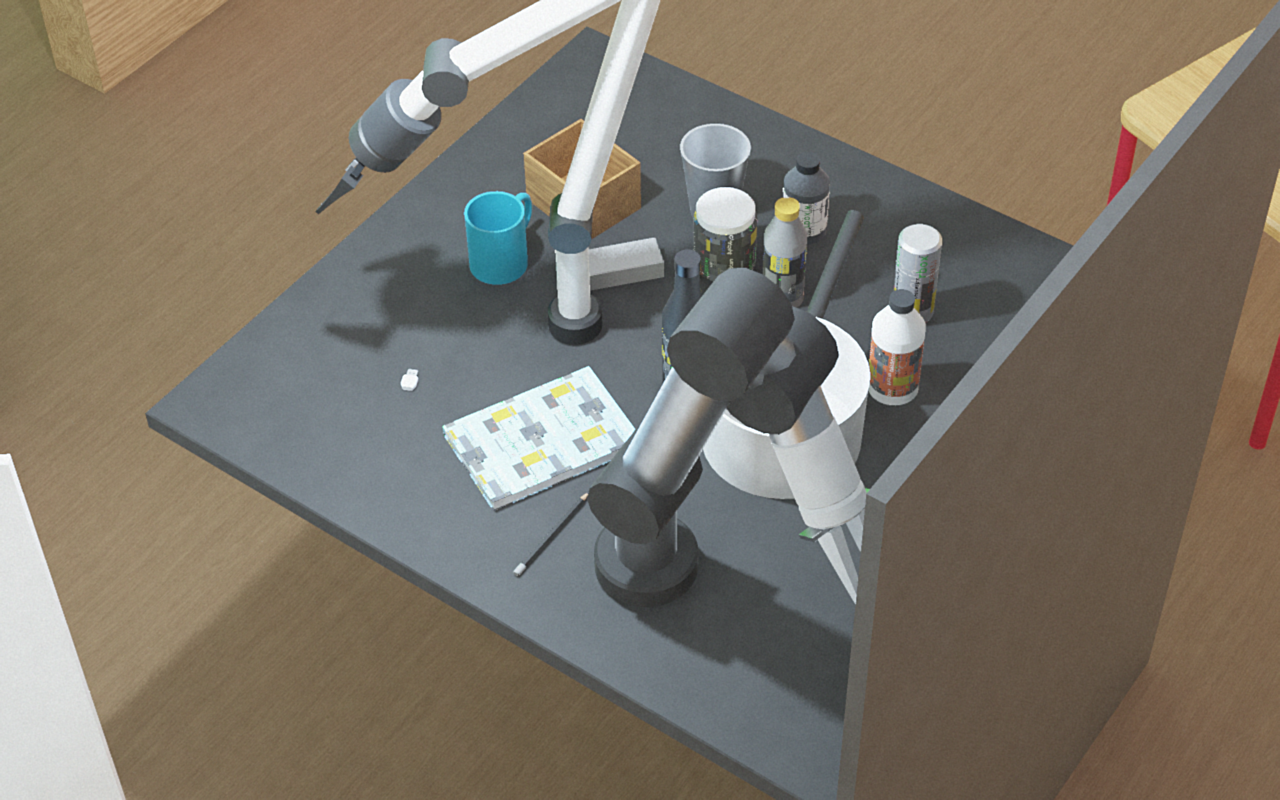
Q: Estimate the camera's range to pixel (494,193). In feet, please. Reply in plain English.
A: It's about 9.6 feet away.
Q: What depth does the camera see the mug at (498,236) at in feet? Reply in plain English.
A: About 9.4 feet from the camera.
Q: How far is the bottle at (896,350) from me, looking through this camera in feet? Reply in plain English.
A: Looks like 8.9 feet.
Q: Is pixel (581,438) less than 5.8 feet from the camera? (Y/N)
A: N.
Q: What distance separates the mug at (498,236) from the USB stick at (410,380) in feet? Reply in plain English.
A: About 0.7 feet, straight-line.
